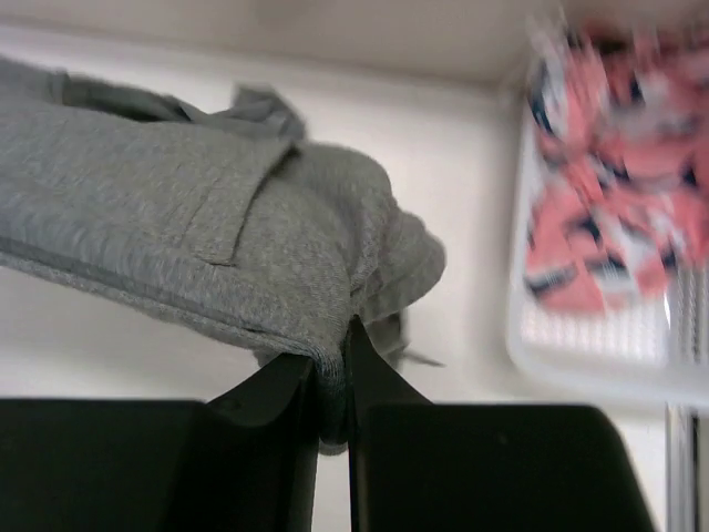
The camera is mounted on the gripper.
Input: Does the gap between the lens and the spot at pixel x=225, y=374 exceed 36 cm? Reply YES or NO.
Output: YES.
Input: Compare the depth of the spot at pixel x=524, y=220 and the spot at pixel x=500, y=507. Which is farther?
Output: Depth comparison of the spot at pixel x=524, y=220 and the spot at pixel x=500, y=507: the farther is the spot at pixel x=524, y=220.
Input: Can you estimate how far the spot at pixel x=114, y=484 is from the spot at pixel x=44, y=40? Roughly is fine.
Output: The real-world distance between the spot at pixel x=44, y=40 and the spot at pixel x=114, y=484 is approximately 69 cm.
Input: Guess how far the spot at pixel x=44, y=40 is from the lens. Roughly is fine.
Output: Measured from the camera, the spot at pixel x=44, y=40 is 53 cm away.
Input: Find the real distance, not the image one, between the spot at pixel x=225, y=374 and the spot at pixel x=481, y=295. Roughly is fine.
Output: The spot at pixel x=225, y=374 and the spot at pixel x=481, y=295 are 30 cm apart.
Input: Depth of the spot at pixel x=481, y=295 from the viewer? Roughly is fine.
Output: The spot at pixel x=481, y=295 sits 50 cm from the camera.
